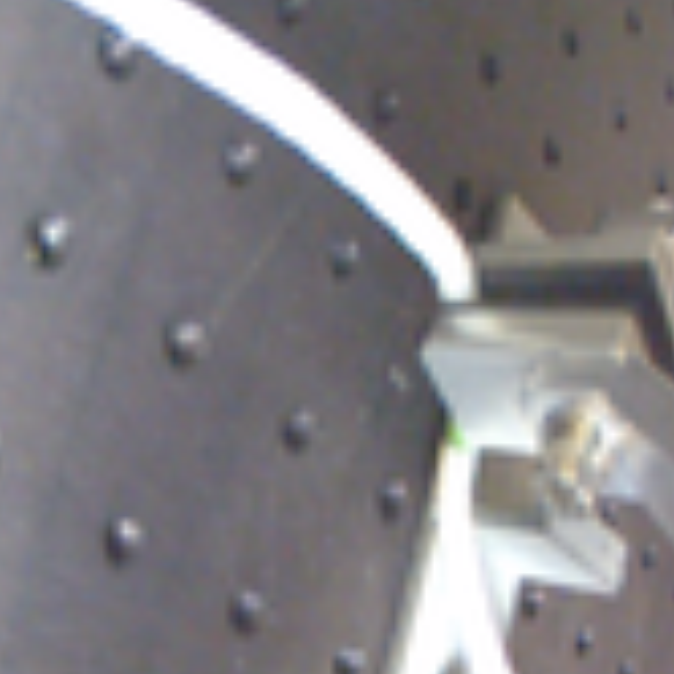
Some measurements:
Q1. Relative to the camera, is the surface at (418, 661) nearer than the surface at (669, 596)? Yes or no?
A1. yes

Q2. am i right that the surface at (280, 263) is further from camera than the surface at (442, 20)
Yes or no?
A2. no

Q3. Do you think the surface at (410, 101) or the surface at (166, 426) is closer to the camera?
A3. surface at (166, 426)

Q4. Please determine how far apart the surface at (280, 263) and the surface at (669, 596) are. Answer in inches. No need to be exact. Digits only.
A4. 6

